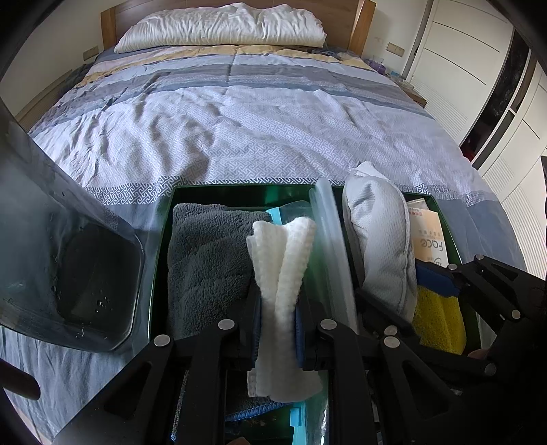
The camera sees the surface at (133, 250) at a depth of 16 centimeters.
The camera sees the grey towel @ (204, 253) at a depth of 12 centimeters.
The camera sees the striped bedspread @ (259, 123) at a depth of 29 centimeters.
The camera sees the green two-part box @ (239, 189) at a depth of 19 centimeters.
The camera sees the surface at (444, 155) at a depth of 34 centimeters.
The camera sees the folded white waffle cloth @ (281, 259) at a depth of 11 centimeters.
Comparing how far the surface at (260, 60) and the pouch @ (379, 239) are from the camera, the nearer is the pouch @ (379, 239).
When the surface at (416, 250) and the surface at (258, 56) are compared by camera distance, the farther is the surface at (258, 56).
